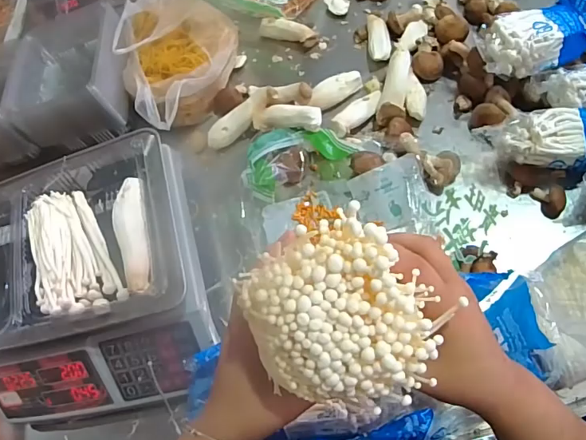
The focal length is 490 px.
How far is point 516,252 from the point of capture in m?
0.587

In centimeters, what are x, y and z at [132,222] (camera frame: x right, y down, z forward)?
(-17.0, 0.3, 50.0)

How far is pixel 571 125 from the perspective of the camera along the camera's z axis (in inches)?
21.78

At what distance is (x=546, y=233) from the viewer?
0.590 meters

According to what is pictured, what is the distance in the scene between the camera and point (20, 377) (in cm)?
52.3

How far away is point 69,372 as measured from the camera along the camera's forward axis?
52.4 cm

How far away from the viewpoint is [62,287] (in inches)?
18.61

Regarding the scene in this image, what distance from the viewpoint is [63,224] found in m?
0.512

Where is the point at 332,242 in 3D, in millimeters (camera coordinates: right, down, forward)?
(21, 12, 256)

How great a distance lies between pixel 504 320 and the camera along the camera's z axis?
1.248 ft

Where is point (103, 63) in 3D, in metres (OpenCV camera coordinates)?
(-0.266, -0.222, 0.632)

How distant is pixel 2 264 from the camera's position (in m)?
0.520
